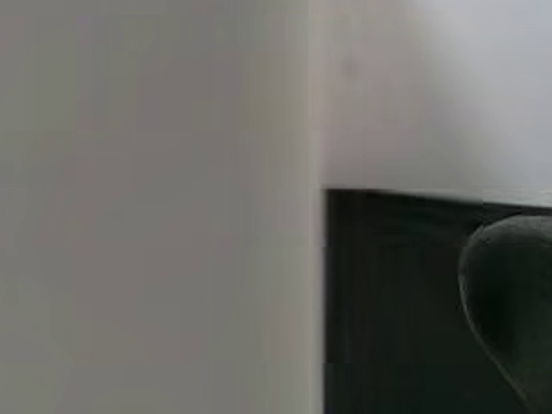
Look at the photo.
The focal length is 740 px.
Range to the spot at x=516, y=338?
91 mm
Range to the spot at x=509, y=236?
96 mm
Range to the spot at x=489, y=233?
103 mm
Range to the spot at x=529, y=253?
92 mm
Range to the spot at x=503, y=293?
94 mm
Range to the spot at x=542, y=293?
88 mm
